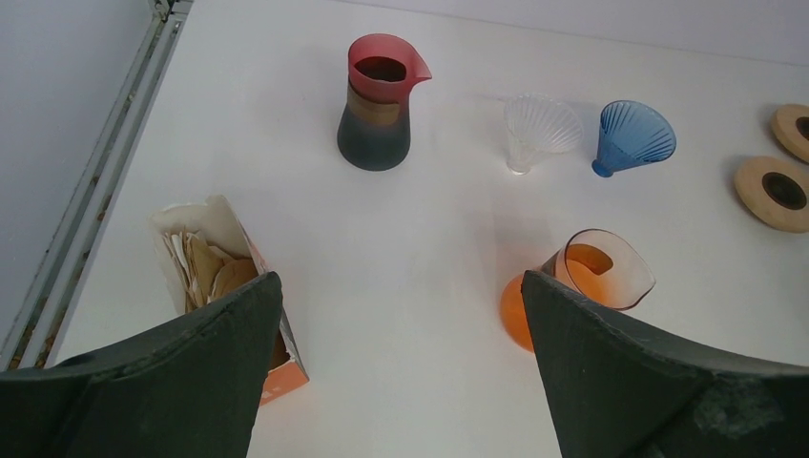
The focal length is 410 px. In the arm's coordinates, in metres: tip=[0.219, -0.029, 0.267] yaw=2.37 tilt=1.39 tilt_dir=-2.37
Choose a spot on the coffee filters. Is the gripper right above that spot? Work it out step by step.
Coffee filters: pixel (213, 266)
Spot straight below the gripper: (362, 387)
Offset right in the image ≈ -0.126 m
Offset up in the image ≈ 0.075 m
Image right, in the arm's axes = (cos(yaw), sin(yaw)) = (cos(2.37), sin(2.37)) = (-0.717, 0.697)
Image up, in the arm's axes = (-sin(yaw), cos(yaw)) = (-0.697, -0.717)
Move = offset right × image right + offset up × image up = -0.126 × (-0.717, 0.697) + 0.075 × (-0.697, -0.717) = (0.038, -0.142) m
New position = tip + move = (0.219, -0.029) + (0.038, -0.142) = (0.257, -0.171) m
Distance to move = √(0.038² + (-0.142)²) = 0.147 m
Lined up (within 0.02 m)? 0.147 ≥ 0.02, so no
